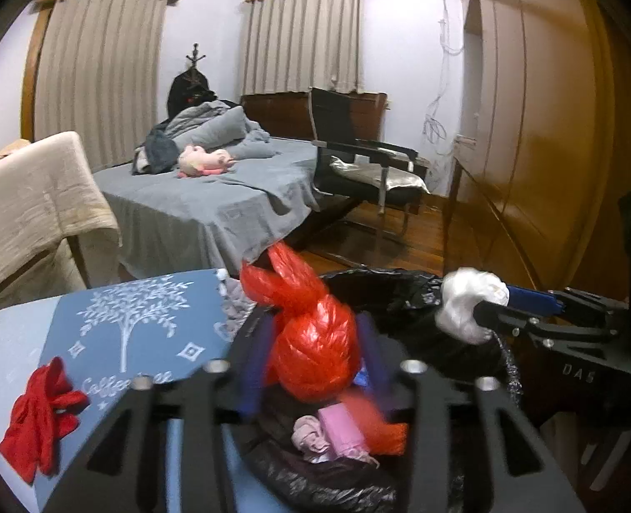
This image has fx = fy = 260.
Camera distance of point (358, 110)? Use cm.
approx. 220.0 centimeters
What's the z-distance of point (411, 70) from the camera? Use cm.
approx. 186.4 centimeters
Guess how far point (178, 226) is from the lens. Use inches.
approx. 31.6 inches
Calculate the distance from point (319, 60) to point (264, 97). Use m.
approx. 0.815 meters
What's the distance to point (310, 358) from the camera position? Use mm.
approx. 114 millimeters
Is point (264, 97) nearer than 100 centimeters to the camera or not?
no
